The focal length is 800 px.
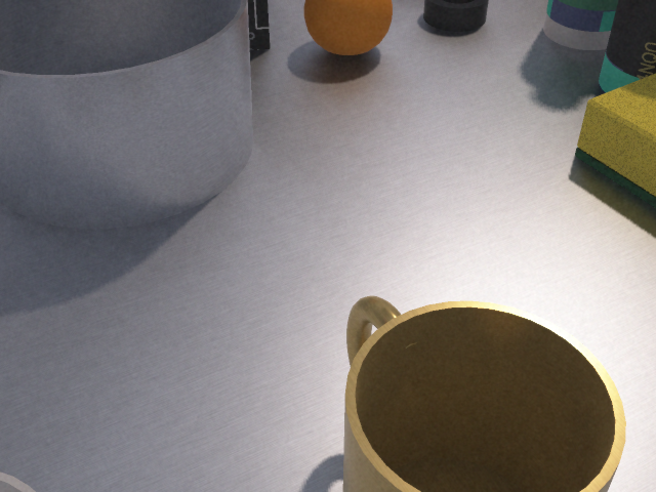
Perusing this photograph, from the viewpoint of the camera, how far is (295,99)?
0.55 meters

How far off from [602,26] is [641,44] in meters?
0.09

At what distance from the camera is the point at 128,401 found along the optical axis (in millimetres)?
350

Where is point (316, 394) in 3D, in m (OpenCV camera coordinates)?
(-0.005, 0.066, 0.354)

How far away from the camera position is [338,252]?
1.396ft

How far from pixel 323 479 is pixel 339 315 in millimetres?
92

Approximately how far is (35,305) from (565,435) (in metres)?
0.26

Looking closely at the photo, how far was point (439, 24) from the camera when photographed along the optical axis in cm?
62.4

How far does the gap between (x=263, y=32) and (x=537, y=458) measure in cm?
39.9

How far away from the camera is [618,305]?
395 mm

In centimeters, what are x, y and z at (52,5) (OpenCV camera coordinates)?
(-17.7, -15.5, 51.1)

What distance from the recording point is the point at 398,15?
64.4 cm

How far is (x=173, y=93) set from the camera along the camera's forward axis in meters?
0.40

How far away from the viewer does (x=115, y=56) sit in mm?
547

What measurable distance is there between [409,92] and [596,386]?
34.0cm

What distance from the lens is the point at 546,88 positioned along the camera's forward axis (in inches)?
21.89

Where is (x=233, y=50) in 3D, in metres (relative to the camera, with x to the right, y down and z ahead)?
(-0.051, -0.105, 0.427)
